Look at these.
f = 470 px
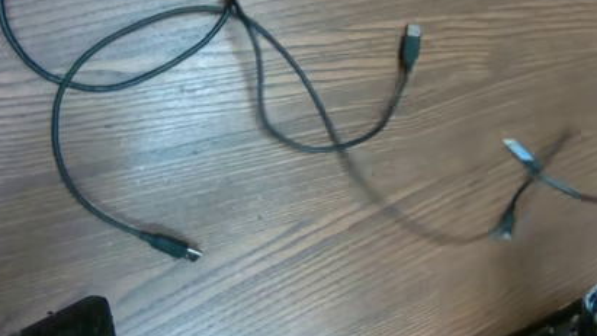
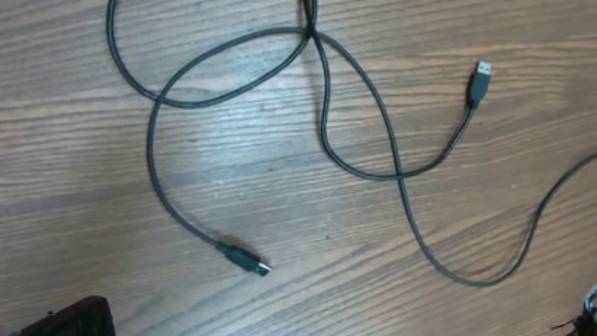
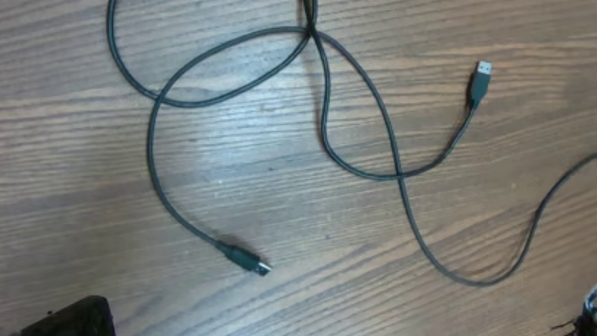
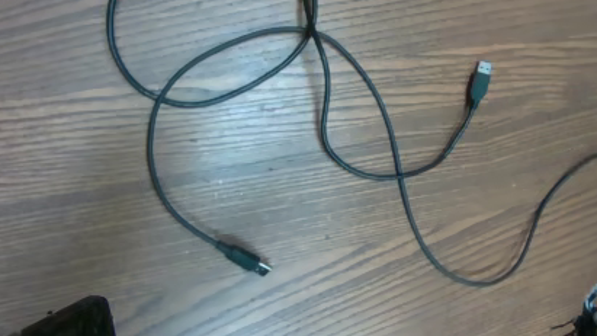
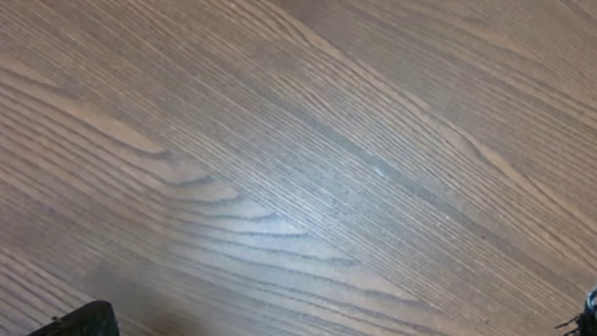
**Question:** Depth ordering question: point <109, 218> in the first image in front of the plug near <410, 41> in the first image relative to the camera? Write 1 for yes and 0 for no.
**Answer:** 1

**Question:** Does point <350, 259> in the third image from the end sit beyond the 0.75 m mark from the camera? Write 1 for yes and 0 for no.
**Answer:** 0

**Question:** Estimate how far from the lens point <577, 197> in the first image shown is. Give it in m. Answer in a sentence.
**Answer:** The z-distance from the camera to point <577, 197> in the first image shown is 0.547 m.

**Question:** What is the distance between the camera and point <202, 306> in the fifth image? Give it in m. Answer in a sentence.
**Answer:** Point <202, 306> in the fifth image has a depth from the camera of 0.384 m.

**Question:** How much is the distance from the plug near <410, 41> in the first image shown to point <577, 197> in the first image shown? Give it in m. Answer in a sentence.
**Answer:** The straight-line distance between the plug near <410, 41> in the first image shown and point <577, 197> in the first image shown is 0.298 m.

